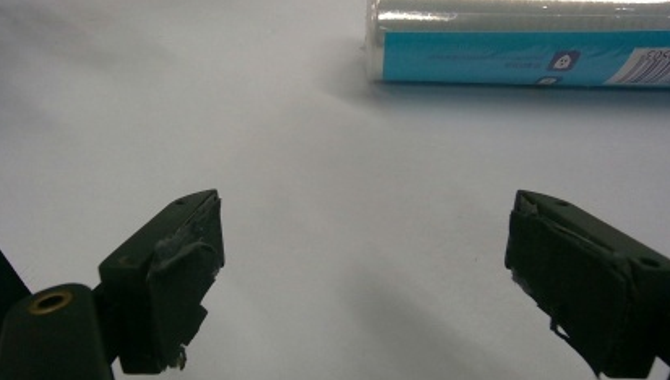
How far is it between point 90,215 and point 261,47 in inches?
5.73

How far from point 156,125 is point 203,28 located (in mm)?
92

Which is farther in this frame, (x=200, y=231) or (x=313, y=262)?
(x=313, y=262)

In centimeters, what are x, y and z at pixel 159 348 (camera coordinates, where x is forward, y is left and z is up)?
(6.7, 3.4, -3.1)

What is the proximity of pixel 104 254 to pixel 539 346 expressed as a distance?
0.194m

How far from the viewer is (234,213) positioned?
0.173 m

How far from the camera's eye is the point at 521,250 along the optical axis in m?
0.089

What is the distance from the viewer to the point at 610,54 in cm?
18.1

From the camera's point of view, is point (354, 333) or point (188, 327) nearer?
point (188, 327)

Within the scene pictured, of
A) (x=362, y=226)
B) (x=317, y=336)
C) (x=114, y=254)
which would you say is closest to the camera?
(x=114, y=254)

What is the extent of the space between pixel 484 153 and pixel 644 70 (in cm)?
9.7

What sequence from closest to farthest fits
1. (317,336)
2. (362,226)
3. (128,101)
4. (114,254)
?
(114,254), (317,336), (362,226), (128,101)

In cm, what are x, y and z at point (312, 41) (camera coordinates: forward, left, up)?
(23.8, 1.5, 10.1)

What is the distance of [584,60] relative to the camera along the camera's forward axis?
185 millimetres

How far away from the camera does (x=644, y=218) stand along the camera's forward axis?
6.47 inches

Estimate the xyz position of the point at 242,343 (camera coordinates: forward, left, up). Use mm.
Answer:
(142, 38, -62)

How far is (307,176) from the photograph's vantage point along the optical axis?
0.182 m

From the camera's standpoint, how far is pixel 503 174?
0.179 m

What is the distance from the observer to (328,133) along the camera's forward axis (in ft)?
0.643

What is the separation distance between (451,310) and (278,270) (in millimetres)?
76

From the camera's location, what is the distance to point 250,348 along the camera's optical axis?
0.141 metres

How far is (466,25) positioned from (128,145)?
7.65 inches

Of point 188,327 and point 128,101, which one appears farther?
point 128,101
